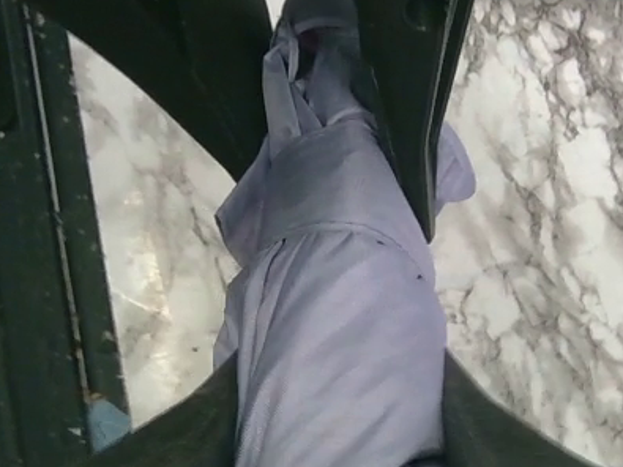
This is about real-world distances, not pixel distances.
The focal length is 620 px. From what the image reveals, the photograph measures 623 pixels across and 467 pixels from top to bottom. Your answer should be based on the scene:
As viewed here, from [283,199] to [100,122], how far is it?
0.37 metres

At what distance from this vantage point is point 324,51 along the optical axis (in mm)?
166

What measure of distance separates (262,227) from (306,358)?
0.135 ft

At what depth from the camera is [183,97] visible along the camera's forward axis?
5.50 inches

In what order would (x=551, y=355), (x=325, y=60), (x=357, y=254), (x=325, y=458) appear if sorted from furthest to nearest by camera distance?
(x=551, y=355) > (x=325, y=60) > (x=357, y=254) > (x=325, y=458)

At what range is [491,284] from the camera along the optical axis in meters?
0.43

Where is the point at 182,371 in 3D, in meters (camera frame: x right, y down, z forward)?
(-0.087, 0.093, 0.422)

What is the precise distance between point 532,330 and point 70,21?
0.37 meters

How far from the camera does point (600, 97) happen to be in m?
0.47

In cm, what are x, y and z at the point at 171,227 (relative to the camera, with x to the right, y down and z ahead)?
(-9.8, -0.3, 45.1)

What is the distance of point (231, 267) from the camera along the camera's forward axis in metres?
0.44

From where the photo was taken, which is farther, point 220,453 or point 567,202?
point 567,202

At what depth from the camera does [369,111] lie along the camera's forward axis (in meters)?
0.15

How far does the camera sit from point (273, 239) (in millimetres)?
138

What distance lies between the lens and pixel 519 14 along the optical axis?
48.9cm

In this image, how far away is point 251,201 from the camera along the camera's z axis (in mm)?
152

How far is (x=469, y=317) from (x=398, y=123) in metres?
0.31

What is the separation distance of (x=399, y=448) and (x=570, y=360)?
0.35 m

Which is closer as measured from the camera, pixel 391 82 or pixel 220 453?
pixel 220 453

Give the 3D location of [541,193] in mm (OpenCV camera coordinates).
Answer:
(170, -30, 447)

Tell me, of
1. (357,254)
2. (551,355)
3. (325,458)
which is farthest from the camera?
(551,355)

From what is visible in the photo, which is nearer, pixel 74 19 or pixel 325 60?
pixel 74 19
